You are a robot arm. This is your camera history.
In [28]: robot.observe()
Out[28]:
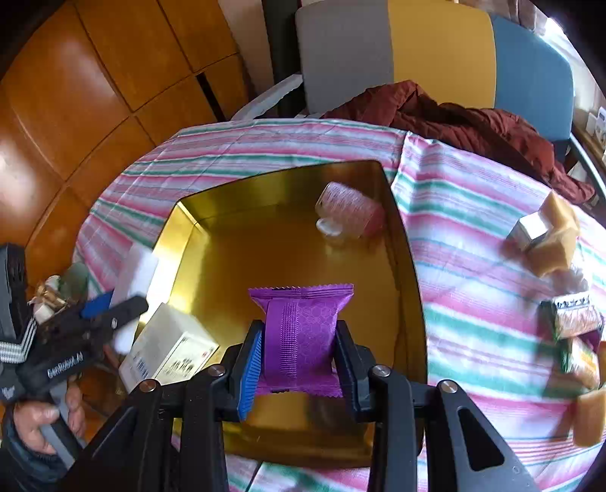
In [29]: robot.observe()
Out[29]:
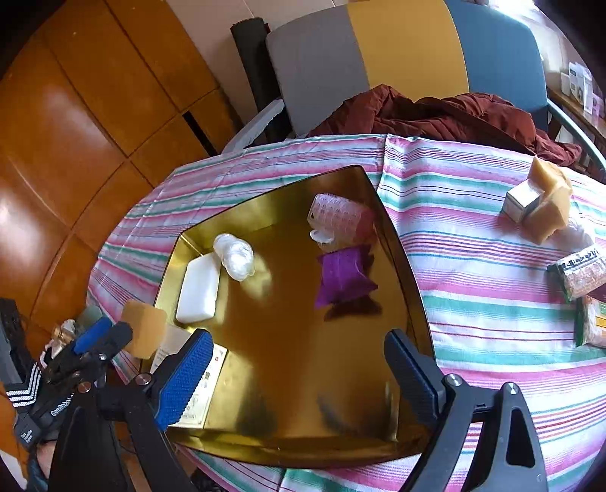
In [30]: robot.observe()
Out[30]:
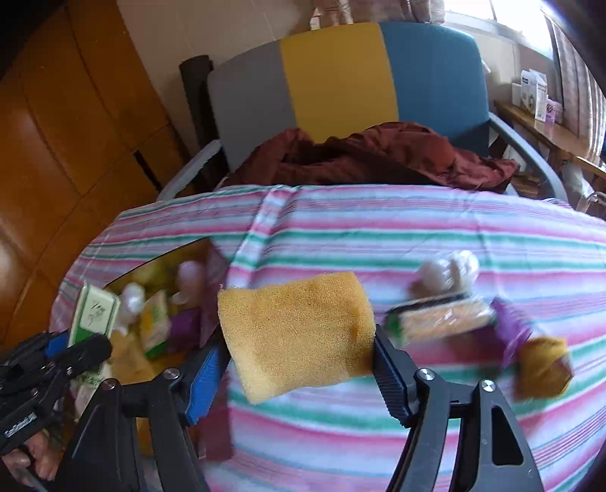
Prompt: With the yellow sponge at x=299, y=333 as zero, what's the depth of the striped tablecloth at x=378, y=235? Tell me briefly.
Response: About 201 mm further away.

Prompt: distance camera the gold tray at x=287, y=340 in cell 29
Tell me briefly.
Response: About 220 mm from the camera.

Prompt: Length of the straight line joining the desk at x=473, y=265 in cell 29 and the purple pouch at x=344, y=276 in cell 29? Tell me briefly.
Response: It comes to 136 mm.

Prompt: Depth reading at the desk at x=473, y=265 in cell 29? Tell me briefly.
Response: It's 185 mm away.

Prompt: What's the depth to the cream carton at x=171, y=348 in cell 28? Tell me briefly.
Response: Somewhere near 168 mm.

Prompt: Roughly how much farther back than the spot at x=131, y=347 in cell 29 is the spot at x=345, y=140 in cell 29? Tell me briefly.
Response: by 217 mm

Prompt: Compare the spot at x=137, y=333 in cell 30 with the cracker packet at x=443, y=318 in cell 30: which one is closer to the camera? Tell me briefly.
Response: The cracker packet at x=443, y=318 in cell 30, it seems.

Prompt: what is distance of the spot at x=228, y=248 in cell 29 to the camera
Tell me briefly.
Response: About 278 mm from the camera.

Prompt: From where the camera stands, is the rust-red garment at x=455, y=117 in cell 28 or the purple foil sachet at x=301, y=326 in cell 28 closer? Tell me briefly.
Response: I'd say the purple foil sachet.

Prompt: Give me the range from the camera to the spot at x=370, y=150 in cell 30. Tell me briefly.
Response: It's about 418 mm away.

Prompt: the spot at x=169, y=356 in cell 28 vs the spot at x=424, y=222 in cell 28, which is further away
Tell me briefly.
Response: The spot at x=424, y=222 in cell 28 lies farther out.

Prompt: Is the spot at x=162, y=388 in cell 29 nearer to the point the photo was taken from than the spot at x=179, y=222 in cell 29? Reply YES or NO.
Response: YES

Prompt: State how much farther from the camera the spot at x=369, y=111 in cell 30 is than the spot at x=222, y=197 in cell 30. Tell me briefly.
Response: Depth difference is 186 mm.

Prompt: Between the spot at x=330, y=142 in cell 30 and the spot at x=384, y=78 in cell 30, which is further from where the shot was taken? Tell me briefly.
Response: My answer is the spot at x=384, y=78 in cell 30.

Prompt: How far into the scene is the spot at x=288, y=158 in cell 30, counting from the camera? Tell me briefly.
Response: About 532 mm from the camera.

